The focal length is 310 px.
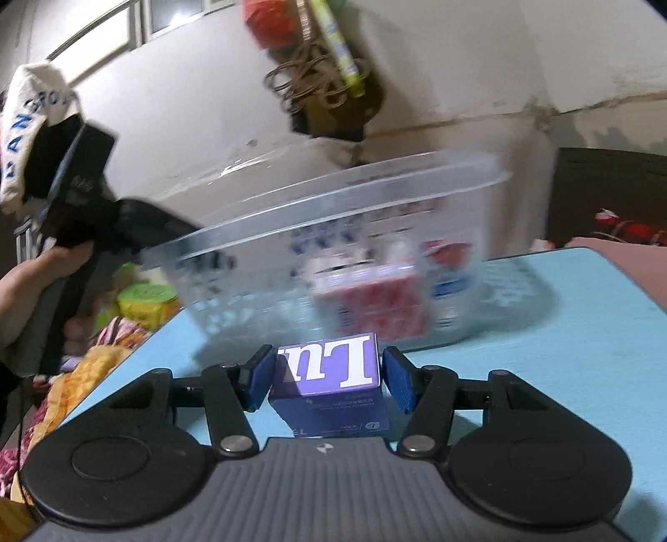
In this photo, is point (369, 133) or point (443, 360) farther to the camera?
point (369, 133)

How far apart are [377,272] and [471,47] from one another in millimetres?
1167

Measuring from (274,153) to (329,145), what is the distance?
0.607ft

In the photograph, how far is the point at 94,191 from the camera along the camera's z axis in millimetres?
155

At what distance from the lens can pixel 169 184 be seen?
1.01 m

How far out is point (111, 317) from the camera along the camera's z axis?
951 millimetres

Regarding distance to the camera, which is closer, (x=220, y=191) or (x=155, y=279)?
(x=220, y=191)

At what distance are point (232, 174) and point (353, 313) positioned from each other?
0.95 m

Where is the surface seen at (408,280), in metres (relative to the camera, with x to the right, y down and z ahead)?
(0.050, 0.001, 0.190)

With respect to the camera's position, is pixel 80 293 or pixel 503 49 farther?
pixel 503 49

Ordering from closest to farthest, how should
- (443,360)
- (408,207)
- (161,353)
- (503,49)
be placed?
(408,207) → (443,360) → (161,353) → (503,49)

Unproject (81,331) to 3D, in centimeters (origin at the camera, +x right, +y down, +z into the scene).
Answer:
(-17.1, 3.6, 16.2)

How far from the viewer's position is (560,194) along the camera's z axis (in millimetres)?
897

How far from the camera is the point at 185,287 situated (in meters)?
0.22

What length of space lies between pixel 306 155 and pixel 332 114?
26.1 centimetres

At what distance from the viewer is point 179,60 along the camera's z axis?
2.768ft

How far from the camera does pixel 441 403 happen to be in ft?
0.24

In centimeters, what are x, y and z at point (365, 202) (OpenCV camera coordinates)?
(1.9, -3.9, 15.7)

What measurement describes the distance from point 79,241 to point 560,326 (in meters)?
0.35

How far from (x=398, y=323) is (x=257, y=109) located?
0.98 meters

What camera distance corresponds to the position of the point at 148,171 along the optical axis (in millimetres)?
986

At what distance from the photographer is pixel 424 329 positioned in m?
0.20

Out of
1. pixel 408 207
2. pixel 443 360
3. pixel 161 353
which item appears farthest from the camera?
pixel 161 353
